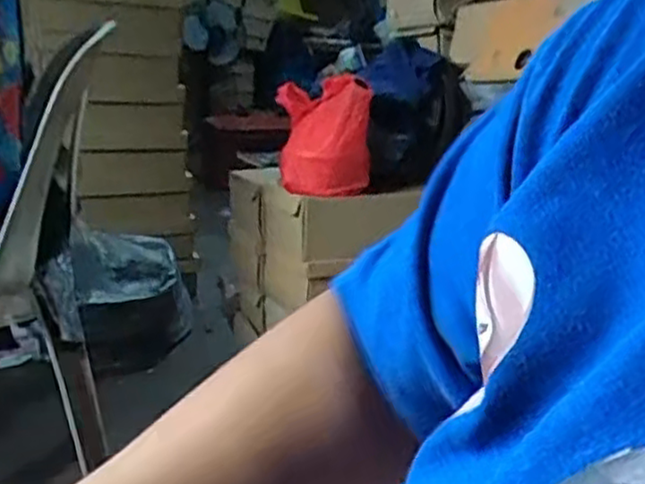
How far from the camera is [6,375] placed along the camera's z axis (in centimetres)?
157.9

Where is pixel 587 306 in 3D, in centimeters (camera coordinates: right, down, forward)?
(6.8, 1.7, 18.3)

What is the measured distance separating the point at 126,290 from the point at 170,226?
503 millimetres

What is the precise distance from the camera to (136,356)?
1628 mm

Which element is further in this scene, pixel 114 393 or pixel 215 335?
pixel 215 335

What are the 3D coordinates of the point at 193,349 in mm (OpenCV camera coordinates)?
(-310, 259, 1743)

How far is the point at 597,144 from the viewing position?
0.191 meters

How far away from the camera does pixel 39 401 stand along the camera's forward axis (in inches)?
60.24

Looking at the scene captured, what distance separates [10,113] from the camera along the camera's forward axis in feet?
3.452

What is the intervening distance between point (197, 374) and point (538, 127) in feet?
5.155

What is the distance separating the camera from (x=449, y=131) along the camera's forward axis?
128.2cm

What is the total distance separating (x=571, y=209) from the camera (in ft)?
0.632

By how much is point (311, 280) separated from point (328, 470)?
0.824m

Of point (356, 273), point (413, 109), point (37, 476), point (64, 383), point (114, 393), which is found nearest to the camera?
point (356, 273)

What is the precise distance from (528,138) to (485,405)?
3.48 inches

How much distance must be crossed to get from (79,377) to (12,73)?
45.2cm

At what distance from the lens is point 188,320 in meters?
1.743

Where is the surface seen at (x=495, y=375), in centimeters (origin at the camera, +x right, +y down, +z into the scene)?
(4.6, 3.5, 18.7)

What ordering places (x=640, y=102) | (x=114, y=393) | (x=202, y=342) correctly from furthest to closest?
(x=202, y=342), (x=114, y=393), (x=640, y=102)

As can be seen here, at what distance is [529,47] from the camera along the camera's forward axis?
3.421ft

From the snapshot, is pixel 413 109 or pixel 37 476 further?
pixel 37 476

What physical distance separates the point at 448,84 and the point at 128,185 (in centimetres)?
96.6

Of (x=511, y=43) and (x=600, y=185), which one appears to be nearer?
(x=600, y=185)
